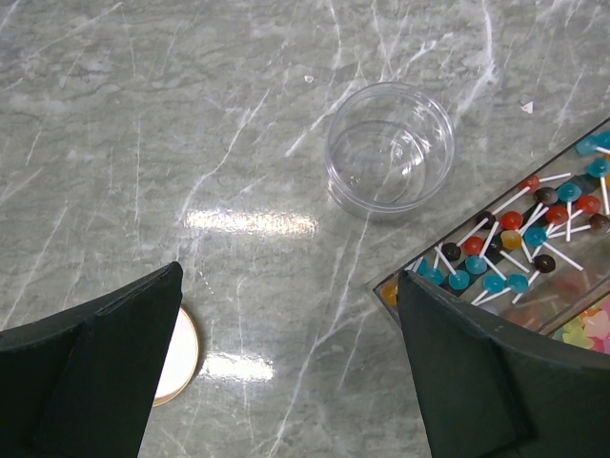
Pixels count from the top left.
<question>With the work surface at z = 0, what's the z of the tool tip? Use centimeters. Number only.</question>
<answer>14.2</answer>
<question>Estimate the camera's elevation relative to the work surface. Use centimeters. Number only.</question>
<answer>29.2</answer>
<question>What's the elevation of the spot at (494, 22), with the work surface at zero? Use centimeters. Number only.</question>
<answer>0.0</answer>
